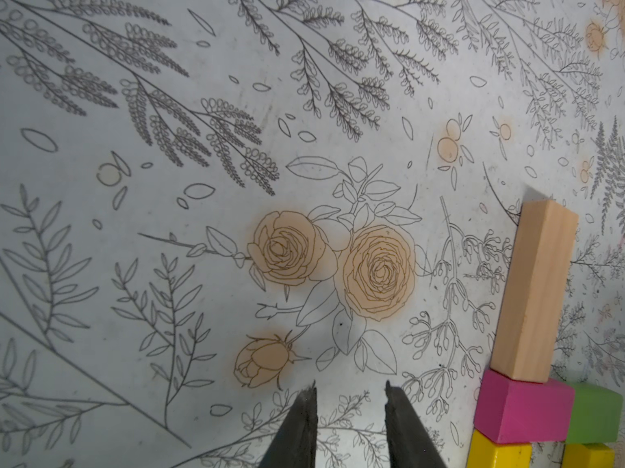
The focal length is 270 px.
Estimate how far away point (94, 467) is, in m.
0.08
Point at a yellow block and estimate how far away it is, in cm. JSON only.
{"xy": [498, 464], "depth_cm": 13.4}
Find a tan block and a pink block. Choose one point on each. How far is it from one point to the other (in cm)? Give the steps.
Tan block: at (533, 298), depth ≈ 13.8 cm
Pink block: at (525, 411), depth ≈ 13.8 cm
Difference in the image plane ≈ 5.4 cm
Depth difference = 13.8 - 13.8 = 0.0 cm
Total distance = sqrt(difference in the image plane^2 + depth difference^2) = sqrt(5.4^2 + 0.0^2) = 5.4 cm
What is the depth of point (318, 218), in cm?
10.6
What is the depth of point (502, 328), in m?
0.14
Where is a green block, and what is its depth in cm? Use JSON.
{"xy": [595, 418], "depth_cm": 16.9}
